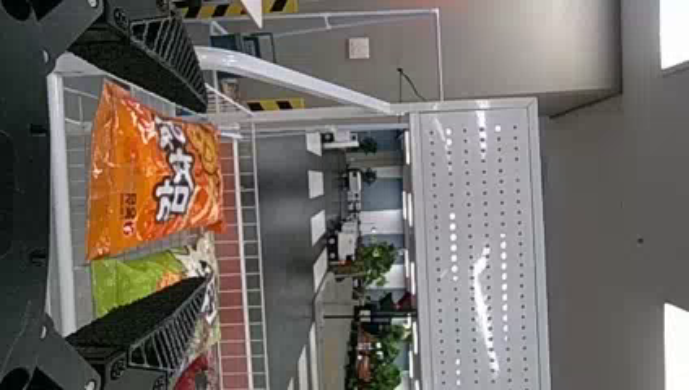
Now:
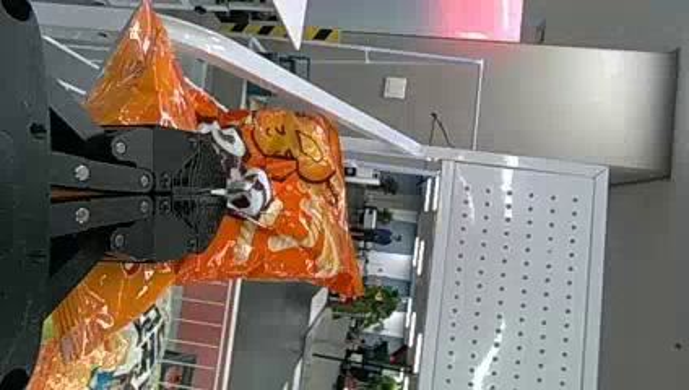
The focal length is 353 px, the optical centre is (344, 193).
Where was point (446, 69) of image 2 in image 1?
[404, 21]
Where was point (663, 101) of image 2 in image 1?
[610, 21]
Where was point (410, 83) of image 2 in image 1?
[372, 42]
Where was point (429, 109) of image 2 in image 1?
[395, 65]
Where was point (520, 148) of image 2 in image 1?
[481, 88]
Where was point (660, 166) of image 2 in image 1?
[613, 83]
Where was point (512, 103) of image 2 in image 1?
[472, 45]
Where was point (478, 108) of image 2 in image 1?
[441, 55]
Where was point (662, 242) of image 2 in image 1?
[620, 154]
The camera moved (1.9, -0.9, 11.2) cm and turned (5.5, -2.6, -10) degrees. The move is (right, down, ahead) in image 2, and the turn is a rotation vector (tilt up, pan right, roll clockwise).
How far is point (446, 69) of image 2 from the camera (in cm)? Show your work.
Match in image 1: (404, 21)
Lens distortion: small
With the camera's turn undone = (404, 21) rotated by (-5.5, 2.6, 10) degrees = (443, 73)
Disparity in y = 73 - 69 = 4 px, too small to triangulate
Depth by eye ≈ 206.1 cm
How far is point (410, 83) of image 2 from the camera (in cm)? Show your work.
Match in image 1: (372, 42)
Lens distortion: small
With the camera's turn undone = (372, 42) rotated by (-5.5, 2.6, 10) degrees = (409, 88)
Disparity in y = 88 - 83 = 5 px, too small to triangulate
Depth by eye ≈ 208.4 cm
